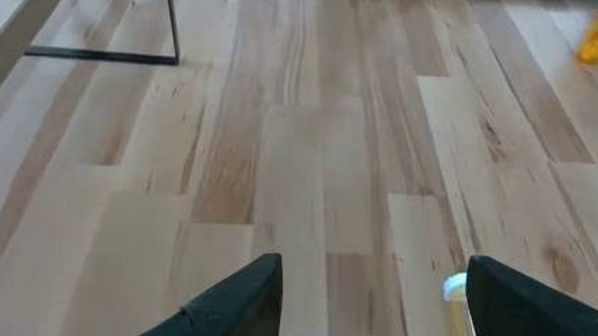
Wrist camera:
**Question:** Determine whether the point at (150, 16) or the point at (440, 183) is closer to the camera. Tell me briefly.
**Answer:** The point at (440, 183) sits closer.

**Question:** The point at (401, 264) — depth? (Unit: metres) Tell me briefly.
**Answer:** Approximately 0.266 m.

**Question:** Distance from camera to the point at (508, 181) minus distance to the point at (76, 315): what is it? (Unit: metres) Tell me briefly.
**Answer:** It's 0.084 m deeper.

**Question:** From this vantage point, how far off is the point at (43, 335)? (Unit: metres) Tell me briefly.
**Answer:** It's about 0.228 m away.

**Question:** the depth at the point at (359, 177)? (Unit: metres) Tell me briefly.
**Answer:** That's 0.314 m.

